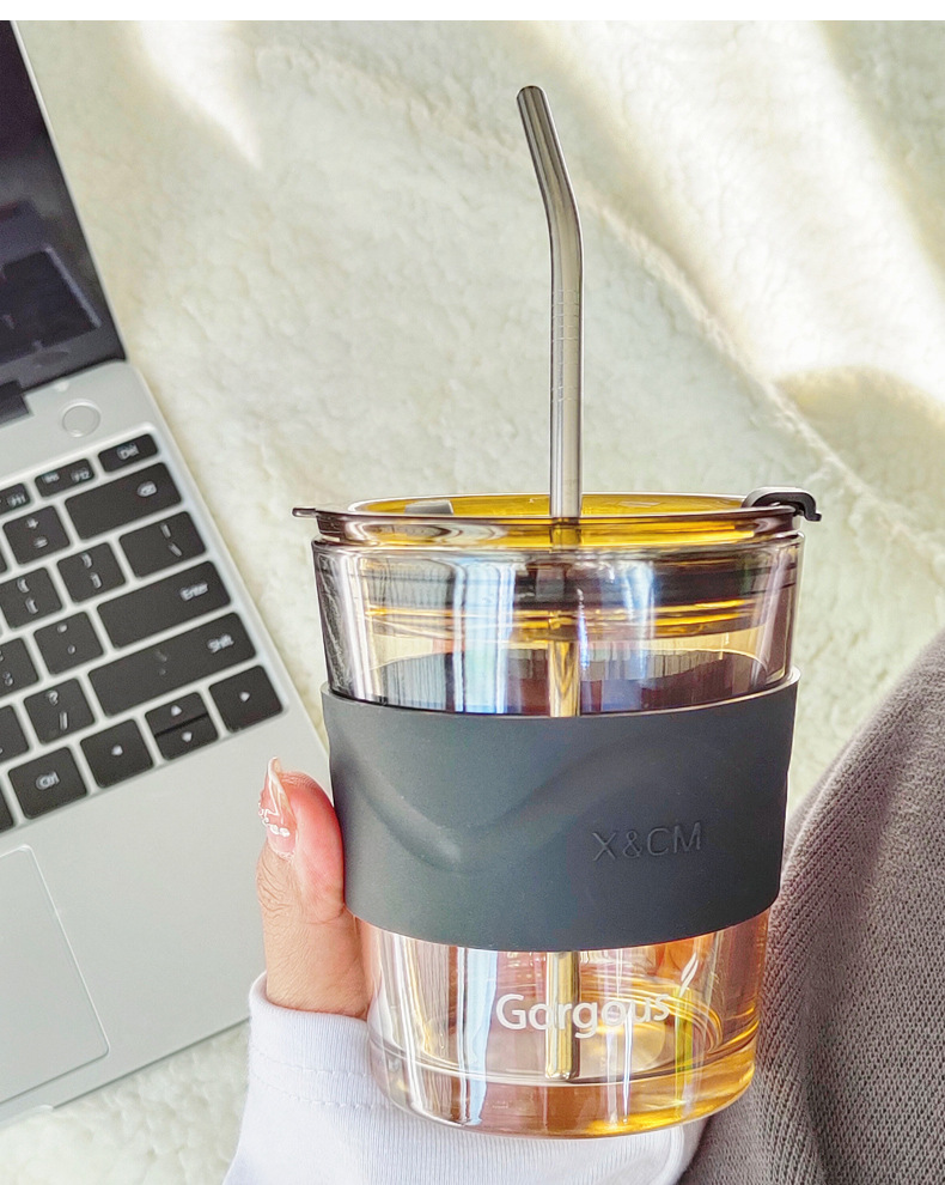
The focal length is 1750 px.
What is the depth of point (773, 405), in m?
0.537
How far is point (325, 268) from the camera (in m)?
0.532
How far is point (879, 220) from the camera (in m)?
0.550
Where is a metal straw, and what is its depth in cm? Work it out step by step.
Pixel: (561, 503)
Endpoints: (532, 86), (568, 1077)
Size in pixels = sqrt((568 - 532)^2 + (1077 - 86)^2) = 992 px
Actual size: about 18.2 cm
Distance from the camera = focal length * actual size / size in pixels = 1750 * 18.2 / 992 = 32.1 cm
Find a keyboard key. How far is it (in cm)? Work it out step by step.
Pixel: (171, 664)
Endpoints: (96, 694), (247, 634)
Size in pixels = sqrt((247 - 96)^2 + (694 - 634)^2) = 162 px
Actual size: about 4.4 cm
Distance from the camera = focal length * actual size / size in pixels = 1750 * 4.4 / 162 = 47.5 cm
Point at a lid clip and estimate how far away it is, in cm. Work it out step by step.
Pixel: (785, 500)
Endpoints: (748, 494), (822, 516)
Size in pixels = sqrt((822 - 748)^2 + (516 - 494)^2) = 77 px
Actual size: about 1.4 cm
Distance from the camera = focal length * actual size / size in pixels = 1750 * 1.4 / 77 = 31.8 cm
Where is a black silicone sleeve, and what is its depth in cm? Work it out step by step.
Pixel: (560, 819)
Endpoints: (341, 826), (782, 815)
Size in pixels = sqrt((782 - 341)^2 + (826 - 815)^2) = 441 px
Actual size: about 7.9 cm
Distance from the camera = focal length * actual size / size in pixels = 1750 * 7.9 / 441 = 31.3 cm
